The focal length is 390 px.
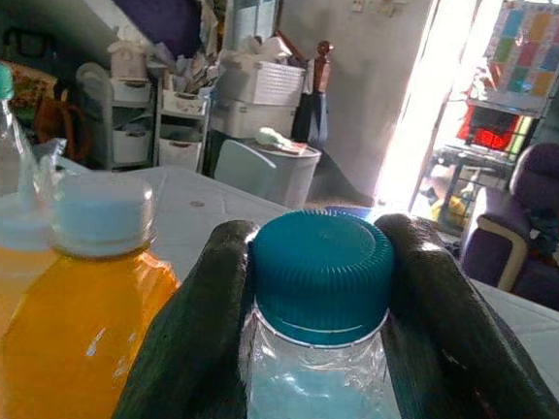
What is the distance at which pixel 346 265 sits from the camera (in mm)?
72

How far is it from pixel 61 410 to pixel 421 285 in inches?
4.89

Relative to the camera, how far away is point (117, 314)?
0.410ft

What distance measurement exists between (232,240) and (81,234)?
61 mm

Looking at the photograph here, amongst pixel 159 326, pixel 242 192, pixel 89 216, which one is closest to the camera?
pixel 159 326

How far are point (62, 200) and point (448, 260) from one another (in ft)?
0.349

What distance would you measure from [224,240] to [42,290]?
73mm

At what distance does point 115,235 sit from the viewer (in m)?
0.120

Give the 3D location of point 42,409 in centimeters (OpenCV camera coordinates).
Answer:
(-7.7, 6.5, 12.7)

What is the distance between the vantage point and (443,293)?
0.065 m

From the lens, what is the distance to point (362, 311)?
0.243 feet

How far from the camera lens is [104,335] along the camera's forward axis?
12.3 cm

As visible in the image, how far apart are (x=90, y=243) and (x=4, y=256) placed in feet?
0.149

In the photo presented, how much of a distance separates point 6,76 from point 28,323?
0.461 ft

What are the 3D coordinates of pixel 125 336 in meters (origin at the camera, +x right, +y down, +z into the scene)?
(-0.050, 0.041, 0.127)

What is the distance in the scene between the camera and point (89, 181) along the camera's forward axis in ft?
0.420

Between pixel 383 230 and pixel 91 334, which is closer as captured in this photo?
pixel 383 230

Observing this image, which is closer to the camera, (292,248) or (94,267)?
(292,248)

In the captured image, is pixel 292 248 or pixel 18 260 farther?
pixel 18 260

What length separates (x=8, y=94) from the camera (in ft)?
0.641

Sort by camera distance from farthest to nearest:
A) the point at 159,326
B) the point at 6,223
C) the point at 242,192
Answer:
the point at 242,192 → the point at 6,223 → the point at 159,326

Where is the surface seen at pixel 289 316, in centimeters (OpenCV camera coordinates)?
(0.2, 2.1, 7.6)

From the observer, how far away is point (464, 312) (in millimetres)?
62
